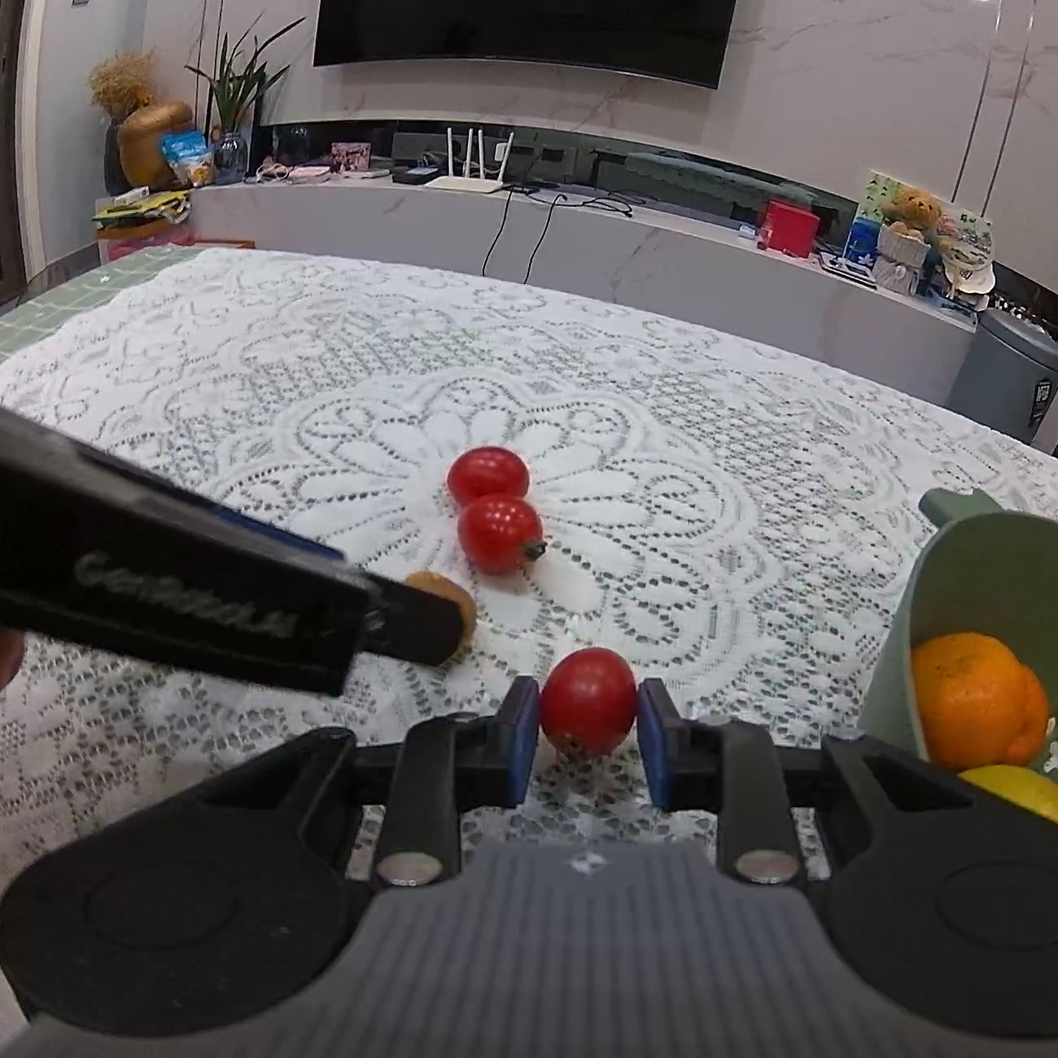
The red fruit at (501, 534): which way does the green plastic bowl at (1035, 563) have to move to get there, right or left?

Left

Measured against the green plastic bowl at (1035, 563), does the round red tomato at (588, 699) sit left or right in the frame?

Left

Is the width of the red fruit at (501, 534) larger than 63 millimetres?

No

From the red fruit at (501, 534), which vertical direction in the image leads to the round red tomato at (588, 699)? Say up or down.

Down

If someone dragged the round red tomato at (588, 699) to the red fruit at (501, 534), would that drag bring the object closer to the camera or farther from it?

Farther

